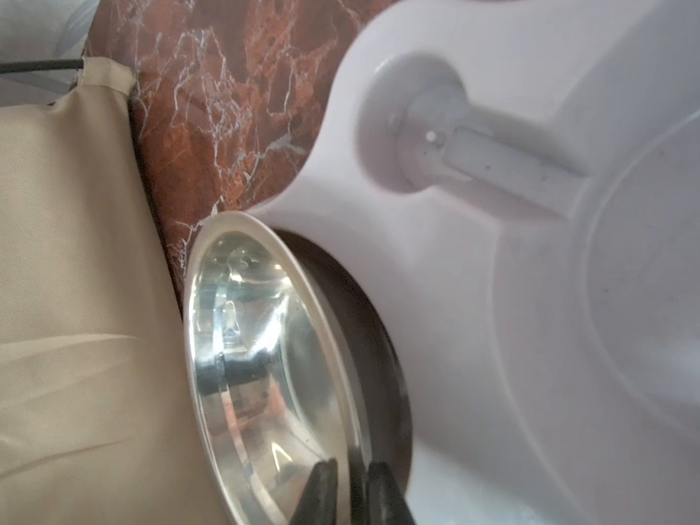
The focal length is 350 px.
1. What's the depth of the spot at 20,161 in this frame?
Looks like 8.8 in.
2. Report the depth value at the spot at 30,10.
The camera is 13.1 in from the spot at 30,10.
3. Is the spot at 355,237 nearer to the camera than the spot at 531,88, or the other way round?
Pretty sure it's the spot at 531,88.
4. Work out how far the spot at 126,335 is from the camera's viewpoint.
It's roughly 9.5 in from the lens.
